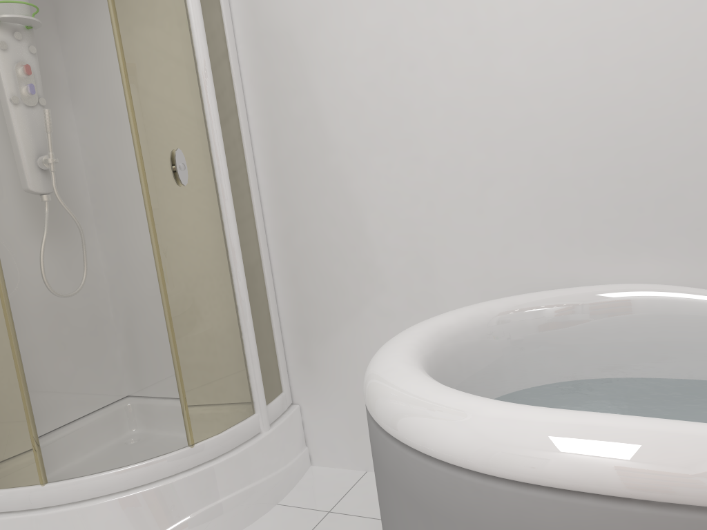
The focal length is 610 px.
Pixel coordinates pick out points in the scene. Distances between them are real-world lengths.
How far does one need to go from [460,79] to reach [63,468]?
1.97 m

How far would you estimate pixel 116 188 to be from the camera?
2468 millimetres

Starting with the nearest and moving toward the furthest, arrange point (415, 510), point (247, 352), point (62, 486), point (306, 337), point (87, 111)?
point (415, 510) → point (62, 486) → point (247, 352) → point (306, 337) → point (87, 111)

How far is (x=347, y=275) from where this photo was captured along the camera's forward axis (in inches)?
81.1

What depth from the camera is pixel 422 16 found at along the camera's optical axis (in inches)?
70.5

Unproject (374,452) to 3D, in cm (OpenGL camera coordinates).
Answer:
(4, -34, -112)

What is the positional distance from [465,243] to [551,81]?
1.69 ft

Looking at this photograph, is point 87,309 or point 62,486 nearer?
point 62,486

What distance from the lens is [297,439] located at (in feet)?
7.22

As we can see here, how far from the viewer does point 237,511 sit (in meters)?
1.88

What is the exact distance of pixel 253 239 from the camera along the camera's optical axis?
2.09m

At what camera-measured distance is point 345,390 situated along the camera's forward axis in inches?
84.4

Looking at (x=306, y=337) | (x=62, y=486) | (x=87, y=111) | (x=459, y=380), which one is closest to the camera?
(x=459, y=380)

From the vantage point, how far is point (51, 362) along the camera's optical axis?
2346 millimetres

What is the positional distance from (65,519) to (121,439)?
86 cm

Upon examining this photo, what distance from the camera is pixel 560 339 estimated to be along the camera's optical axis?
1.56 metres

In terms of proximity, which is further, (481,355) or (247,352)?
(247,352)

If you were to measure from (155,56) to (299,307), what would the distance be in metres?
0.94

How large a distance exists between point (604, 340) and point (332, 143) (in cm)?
102

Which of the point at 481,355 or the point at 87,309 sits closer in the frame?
the point at 481,355

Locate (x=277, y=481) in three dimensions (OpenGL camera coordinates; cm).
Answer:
(-25, -72, -203)

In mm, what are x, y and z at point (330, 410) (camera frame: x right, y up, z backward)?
(-83, -520, -2190)

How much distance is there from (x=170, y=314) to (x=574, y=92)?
1.28 m
